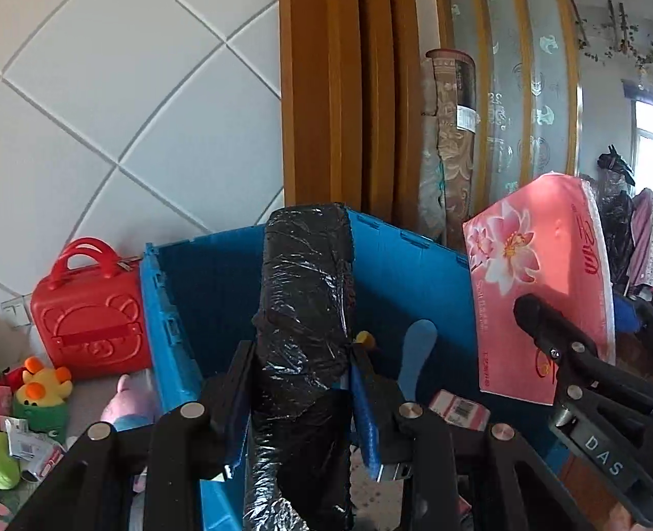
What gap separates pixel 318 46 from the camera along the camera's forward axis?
0.684 meters

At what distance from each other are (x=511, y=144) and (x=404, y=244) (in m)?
1.050

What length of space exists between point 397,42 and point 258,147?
574 mm

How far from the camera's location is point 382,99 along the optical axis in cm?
82.4

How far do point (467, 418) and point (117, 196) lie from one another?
81.2cm

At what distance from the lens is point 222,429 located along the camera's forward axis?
70 millimetres

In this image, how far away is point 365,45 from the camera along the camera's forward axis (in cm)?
75.4

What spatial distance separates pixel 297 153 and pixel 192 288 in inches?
17.18

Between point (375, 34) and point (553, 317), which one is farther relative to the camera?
point (375, 34)

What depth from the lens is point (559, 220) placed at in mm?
119

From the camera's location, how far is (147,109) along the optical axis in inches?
23.15

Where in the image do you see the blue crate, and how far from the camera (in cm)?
[401,271], 51.7 cm

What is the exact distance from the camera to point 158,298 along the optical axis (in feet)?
0.988

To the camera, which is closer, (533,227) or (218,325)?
(533,227)

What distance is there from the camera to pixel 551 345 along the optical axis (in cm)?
10.9

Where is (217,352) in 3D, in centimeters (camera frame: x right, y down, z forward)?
(-21.5, 17.3, 58.4)

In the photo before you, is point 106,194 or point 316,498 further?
point 106,194

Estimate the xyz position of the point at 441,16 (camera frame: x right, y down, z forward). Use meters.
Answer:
(0.575, -1.160, 1.063)
